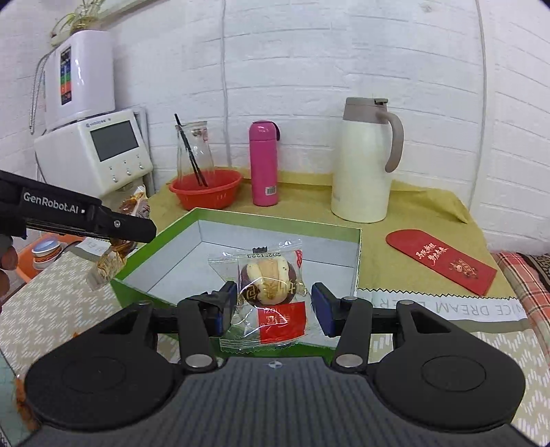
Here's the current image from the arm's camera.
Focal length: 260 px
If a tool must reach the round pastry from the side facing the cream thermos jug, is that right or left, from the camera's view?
right
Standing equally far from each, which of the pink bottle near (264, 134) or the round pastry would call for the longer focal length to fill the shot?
the round pastry
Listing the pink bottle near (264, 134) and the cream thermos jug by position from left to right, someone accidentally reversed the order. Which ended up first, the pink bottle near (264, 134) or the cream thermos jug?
the cream thermos jug
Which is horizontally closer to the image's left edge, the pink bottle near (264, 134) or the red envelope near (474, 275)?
the pink bottle
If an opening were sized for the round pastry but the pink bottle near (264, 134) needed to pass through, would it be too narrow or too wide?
too narrow
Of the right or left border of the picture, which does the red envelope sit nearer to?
right
